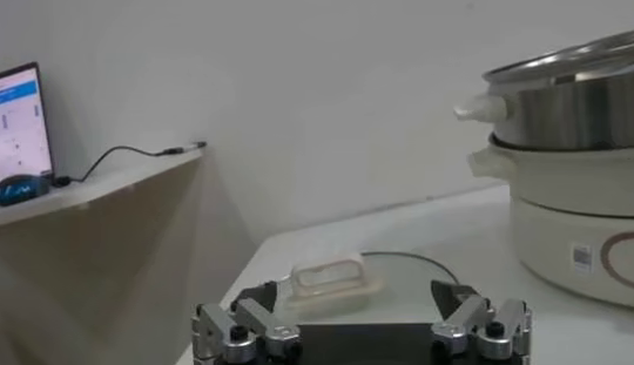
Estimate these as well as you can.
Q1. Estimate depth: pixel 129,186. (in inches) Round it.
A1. 22 inches

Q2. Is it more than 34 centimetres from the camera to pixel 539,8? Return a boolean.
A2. true

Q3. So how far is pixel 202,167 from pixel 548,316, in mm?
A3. 666 millimetres

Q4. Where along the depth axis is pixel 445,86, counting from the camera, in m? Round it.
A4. 0.69 metres

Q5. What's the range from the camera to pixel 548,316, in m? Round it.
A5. 0.34 metres

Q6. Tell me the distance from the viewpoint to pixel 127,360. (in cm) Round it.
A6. 97 centimetres

